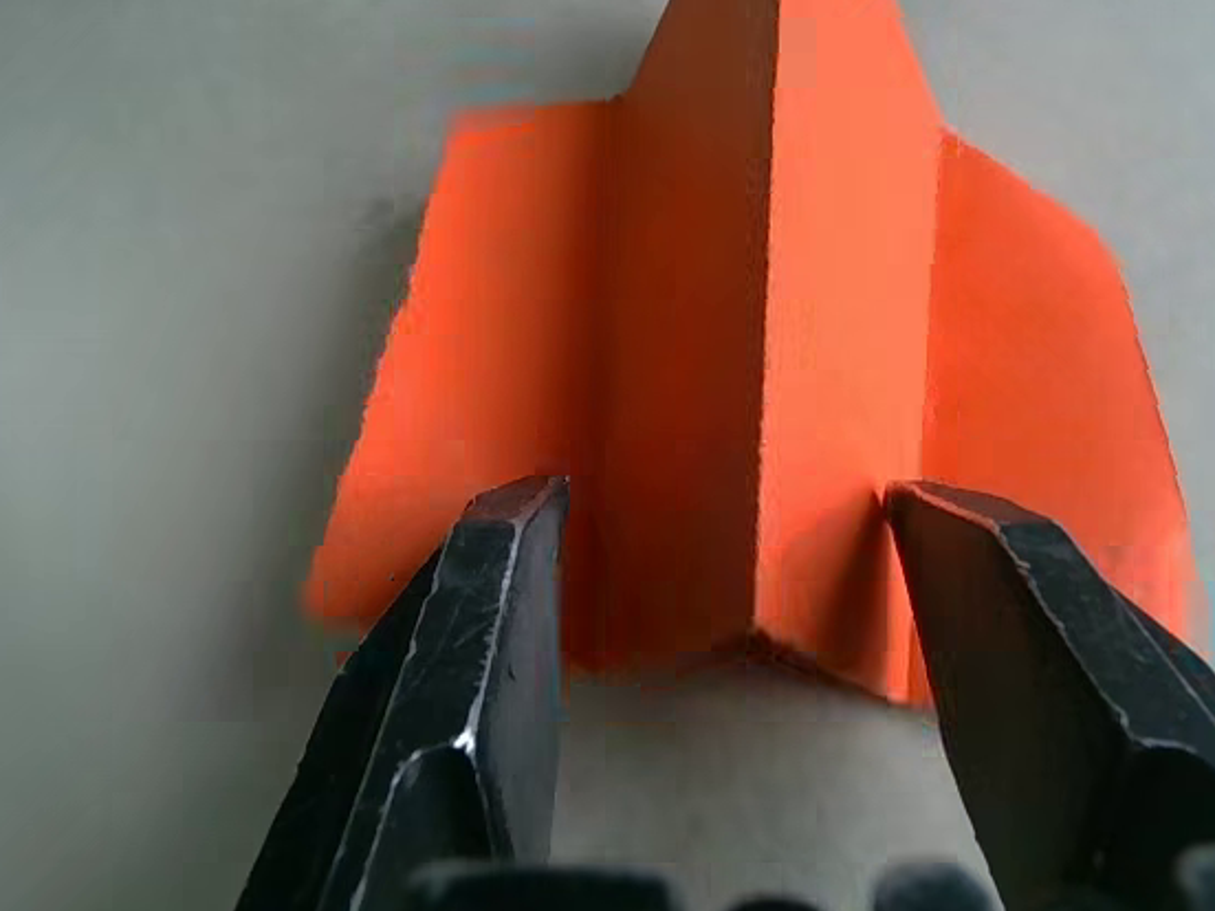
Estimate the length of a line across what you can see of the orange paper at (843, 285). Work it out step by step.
Actual size: about 10.2 cm
Opposite edges: (422, 243), (1129, 315)
Apparent size = sqrt((1129 - 422)^2 + (315 - 243)^2) = 711 px
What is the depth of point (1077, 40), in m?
0.157
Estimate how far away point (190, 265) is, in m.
0.135
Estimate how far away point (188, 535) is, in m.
0.110
